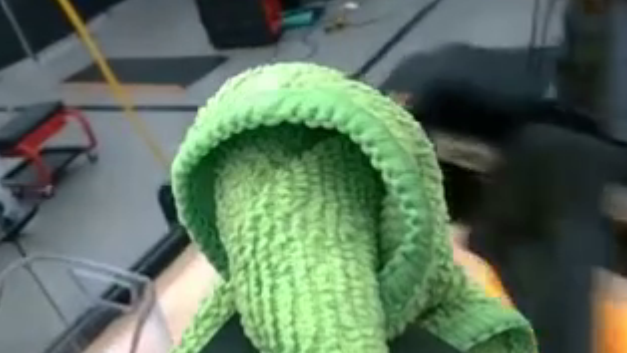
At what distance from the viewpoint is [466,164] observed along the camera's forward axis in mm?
216

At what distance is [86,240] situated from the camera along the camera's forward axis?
2.354m

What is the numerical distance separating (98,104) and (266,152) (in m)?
3.769

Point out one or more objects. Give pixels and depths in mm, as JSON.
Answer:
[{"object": "green towel", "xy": [330, 352], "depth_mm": 73}, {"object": "rounded hump", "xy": [306, 172], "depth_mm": 92}]

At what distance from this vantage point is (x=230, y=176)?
0.095 meters

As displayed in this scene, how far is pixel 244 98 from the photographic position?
0.095 m

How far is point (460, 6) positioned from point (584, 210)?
339.3 cm

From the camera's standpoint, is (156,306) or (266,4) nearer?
(156,306)

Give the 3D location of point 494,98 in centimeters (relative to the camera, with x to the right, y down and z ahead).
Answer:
(5.5, -2.3, 20.6)

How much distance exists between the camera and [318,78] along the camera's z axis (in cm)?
9.5

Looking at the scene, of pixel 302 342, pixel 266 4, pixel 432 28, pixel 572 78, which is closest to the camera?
pixel 302 342

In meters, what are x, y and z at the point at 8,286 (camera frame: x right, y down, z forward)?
(-1.096, 0.394, 2.209)

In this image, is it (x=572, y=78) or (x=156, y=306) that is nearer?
(x=572, y=78)

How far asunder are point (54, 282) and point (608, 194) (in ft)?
7.262

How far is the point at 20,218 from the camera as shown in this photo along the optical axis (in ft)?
8.299

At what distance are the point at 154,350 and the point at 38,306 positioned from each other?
1.859 meters

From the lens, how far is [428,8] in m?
3.519

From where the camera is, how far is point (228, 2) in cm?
386.2
